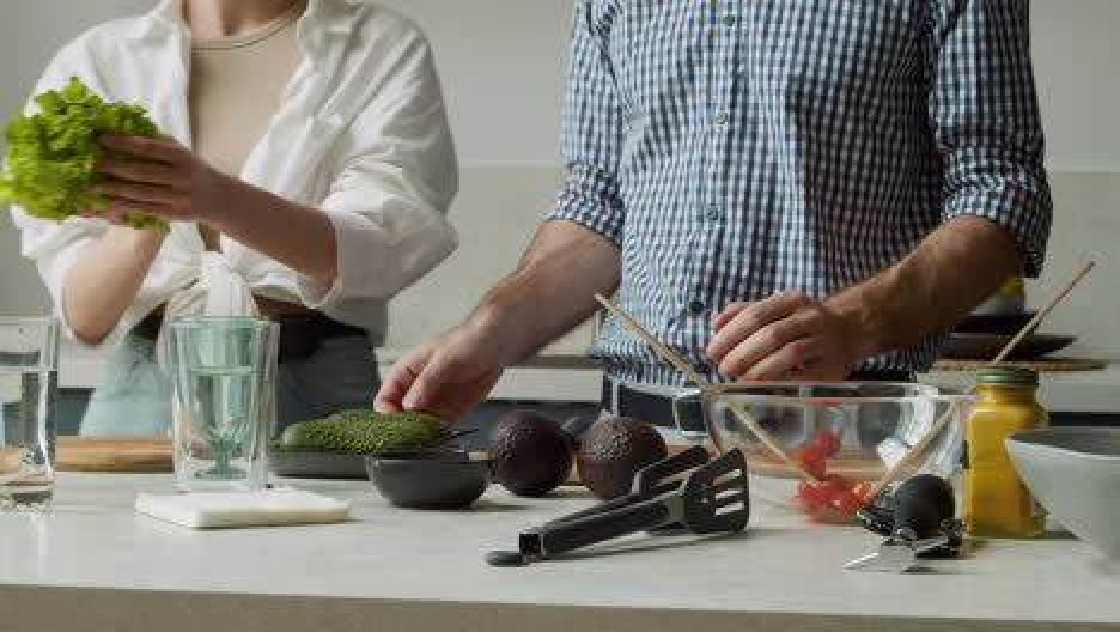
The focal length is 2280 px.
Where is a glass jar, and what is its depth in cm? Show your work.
Location: (994, 460)
Edge pixels: (999, 535), (1003, 367)
Apparent span = √((1003 - 999)² + (535 - 367)²) = 168 px
Actual span ≈ 13.7 cm
Depth = focal length · actual span / apparent span = 2280 · 13.7 / 168 = 185.9 cm
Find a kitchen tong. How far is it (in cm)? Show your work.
Location: (652, 508)
Edge pixels: (487, 558), (745, 477)
Apparent span = √((745 - 487)² + (558 - 477)²) = 270 px
Actual span ≈ 21.8 cm
Depth = focal length · actual span / apparent span = 2280 · 21.8 / 270 = 184.1 cm
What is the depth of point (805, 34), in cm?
263.9
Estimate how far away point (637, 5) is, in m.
2.773
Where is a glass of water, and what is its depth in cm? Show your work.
Location: (223, 400)
Edge pixels: (221, 489), (226, 317)
Apparent span = √((226 - 221)² + (489 - 317)²) = 172 px
Actual span ≈ 15.3 cm
Depth = focal length · actual span / apparent span = 2280 · 15.3 / 172 = 202.8 cm
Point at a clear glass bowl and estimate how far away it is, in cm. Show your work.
Location: (848, 420)
Edge pixels: (707, 427), (963, 429)
Apparent span = √((963 - 707)² + (429 - 427)²) = 256 px
Actual span ≈ 21.6 cm
Depth = focal length · actual span / apparent span = 2280 · 21.6 / 256 = 192.4 cm
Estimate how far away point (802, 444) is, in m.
1.925
